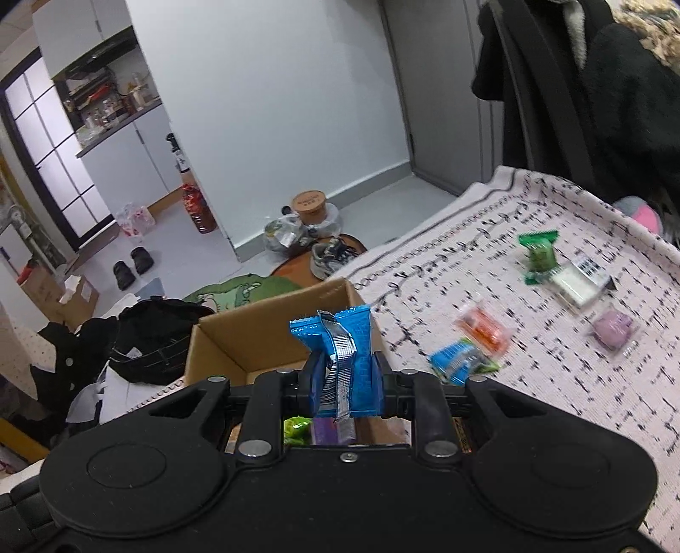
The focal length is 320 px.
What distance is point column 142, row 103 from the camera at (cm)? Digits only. 161.3
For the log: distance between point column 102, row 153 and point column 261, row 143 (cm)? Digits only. 152.5
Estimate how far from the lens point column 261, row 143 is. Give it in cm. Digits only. 112.0
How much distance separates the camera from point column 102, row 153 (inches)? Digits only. 63.1
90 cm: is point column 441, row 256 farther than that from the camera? nope
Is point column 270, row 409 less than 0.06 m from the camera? nope
